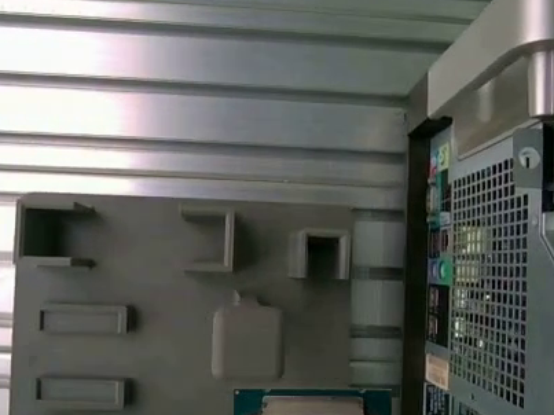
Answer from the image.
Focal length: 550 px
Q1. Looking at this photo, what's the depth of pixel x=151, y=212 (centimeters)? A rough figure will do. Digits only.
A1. 36

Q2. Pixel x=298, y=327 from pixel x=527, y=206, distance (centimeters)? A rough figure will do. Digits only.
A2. 17

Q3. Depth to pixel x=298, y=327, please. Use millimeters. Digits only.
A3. 356

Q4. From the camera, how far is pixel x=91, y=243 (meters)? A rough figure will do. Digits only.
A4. 0.35

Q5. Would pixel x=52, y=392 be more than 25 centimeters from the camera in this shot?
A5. yes

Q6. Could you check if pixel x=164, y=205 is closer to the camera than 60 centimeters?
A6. yes

